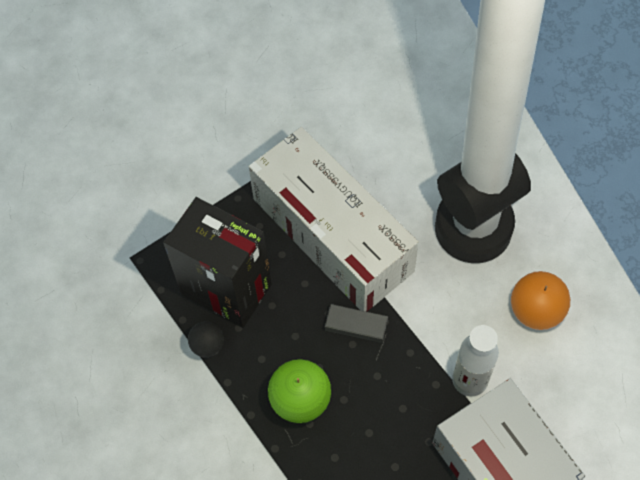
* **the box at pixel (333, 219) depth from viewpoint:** 130 centimetres.
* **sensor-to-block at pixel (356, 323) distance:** 132 centimetres.
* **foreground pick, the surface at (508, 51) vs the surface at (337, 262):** The surface at (508, 51).
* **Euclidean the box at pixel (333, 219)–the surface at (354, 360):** 17 centimetres.
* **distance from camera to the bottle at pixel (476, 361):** 120 centimetres.
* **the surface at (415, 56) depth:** 150 centimetres.
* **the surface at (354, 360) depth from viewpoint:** 131 centimetres.
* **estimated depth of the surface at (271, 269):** 137 centimetres.
